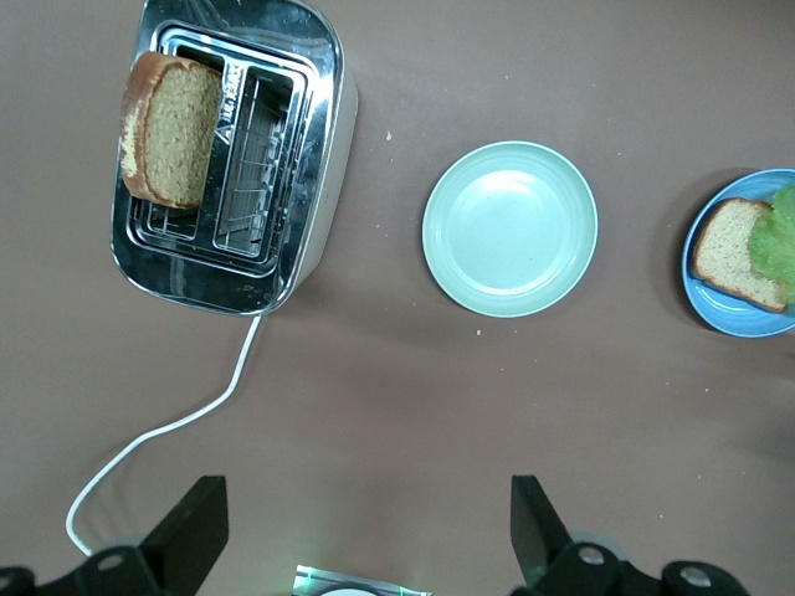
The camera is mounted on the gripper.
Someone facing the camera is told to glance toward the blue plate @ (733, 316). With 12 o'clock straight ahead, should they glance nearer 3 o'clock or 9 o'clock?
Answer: 9 o'clock
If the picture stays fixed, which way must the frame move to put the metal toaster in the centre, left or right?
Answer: left
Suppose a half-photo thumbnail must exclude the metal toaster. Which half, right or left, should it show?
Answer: right
